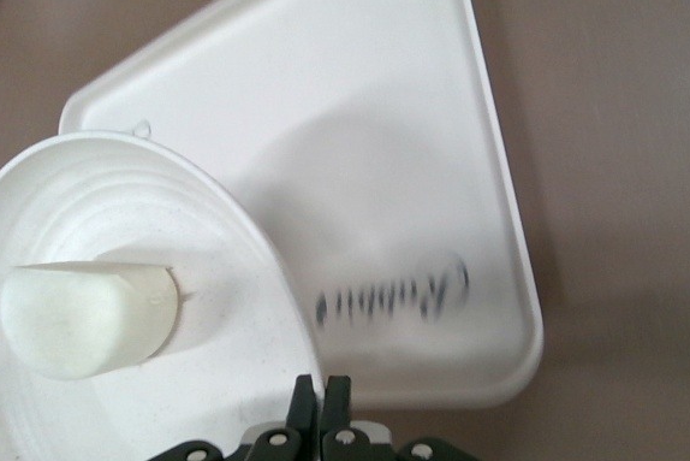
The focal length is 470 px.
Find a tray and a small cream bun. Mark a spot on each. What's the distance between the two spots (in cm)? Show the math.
Tray: at (363, 146), depth ≈ 23.0 cm
Small cream bun: at (85, 318), depth ≈ 16.4 cm
Gap across the image ≈ 12.4 cm
Depth gap = 23.0 − 16.4 = 6.6 cm
Total distance = √(gap across the image² + depth gap²) = √(12.4² + 6.6²) = 14.0 cm
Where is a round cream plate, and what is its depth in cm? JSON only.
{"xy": [207, 224], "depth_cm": 17.7}
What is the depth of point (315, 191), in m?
0.245
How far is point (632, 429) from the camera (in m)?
0.182
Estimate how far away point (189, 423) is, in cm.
19.4
